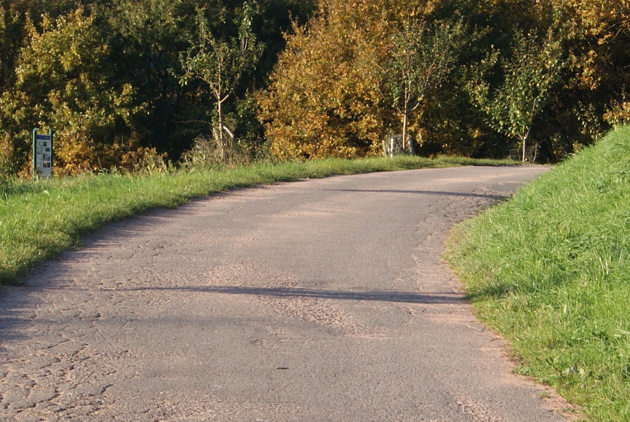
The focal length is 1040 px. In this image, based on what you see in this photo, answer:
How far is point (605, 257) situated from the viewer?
10.1 meters

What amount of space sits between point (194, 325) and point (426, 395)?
2.33 m

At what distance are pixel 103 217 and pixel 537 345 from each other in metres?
7.22

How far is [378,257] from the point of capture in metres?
12.1

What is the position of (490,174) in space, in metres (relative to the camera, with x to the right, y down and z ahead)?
(4.32, -0.88, 26.07)

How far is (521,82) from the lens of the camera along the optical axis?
40348mm

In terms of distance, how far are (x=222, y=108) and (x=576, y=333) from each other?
4318cm

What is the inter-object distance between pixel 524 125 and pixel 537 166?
1008cm

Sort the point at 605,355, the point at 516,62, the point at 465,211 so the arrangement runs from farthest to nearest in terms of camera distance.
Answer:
the point at 516,62, the point at 465,211, the point at 605,355

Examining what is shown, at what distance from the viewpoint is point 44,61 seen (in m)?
46.5

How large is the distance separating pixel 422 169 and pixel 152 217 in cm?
1485

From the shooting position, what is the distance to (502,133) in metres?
43.7

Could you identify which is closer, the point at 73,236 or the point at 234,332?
the point at 234,332

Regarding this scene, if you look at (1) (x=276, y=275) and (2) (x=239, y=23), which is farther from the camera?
(2) (x=239, y=23)

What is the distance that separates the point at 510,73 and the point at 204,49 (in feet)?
40.2

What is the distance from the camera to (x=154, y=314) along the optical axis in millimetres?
8494

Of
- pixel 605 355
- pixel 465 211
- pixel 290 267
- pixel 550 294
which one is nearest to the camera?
pixel 605 355

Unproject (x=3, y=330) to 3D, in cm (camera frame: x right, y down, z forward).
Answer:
(-235, 90, 772)

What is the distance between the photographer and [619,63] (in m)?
43.4

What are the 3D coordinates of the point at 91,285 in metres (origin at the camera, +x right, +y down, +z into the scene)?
(-2.06, 0.69, 9.51)

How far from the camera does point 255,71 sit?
51098 mm

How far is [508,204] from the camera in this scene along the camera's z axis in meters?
15.5

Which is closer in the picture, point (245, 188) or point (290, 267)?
point (290, 267)
